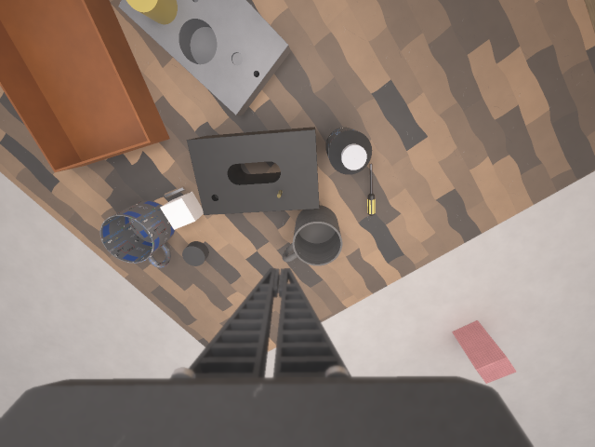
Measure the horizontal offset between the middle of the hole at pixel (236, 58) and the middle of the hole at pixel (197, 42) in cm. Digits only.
5.6
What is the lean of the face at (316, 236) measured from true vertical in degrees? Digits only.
90
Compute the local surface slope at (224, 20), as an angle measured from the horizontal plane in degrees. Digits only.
0
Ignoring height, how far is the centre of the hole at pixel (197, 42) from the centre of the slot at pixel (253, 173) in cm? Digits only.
18.7
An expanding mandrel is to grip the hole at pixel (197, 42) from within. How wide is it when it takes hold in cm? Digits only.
5.3
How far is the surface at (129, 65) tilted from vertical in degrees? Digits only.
0
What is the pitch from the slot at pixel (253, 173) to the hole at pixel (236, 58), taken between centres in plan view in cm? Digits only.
15.3
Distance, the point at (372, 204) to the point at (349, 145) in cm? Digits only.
16.8
